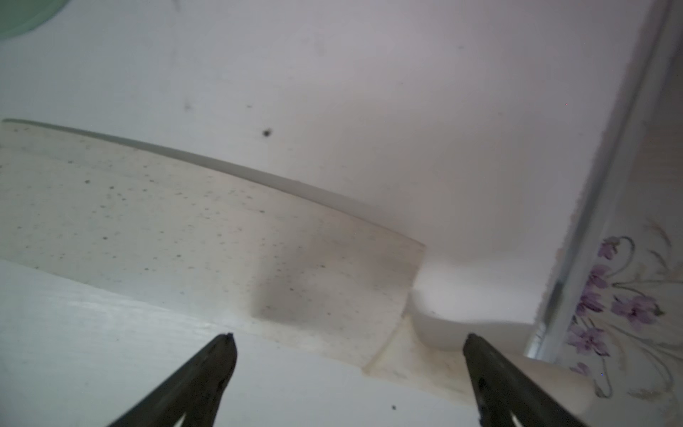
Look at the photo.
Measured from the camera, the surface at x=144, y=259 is 108 mm away.
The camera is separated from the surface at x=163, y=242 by 107 mm.
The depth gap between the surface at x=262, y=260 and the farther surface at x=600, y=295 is 81 mm.
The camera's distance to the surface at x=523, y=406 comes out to 65 mm.
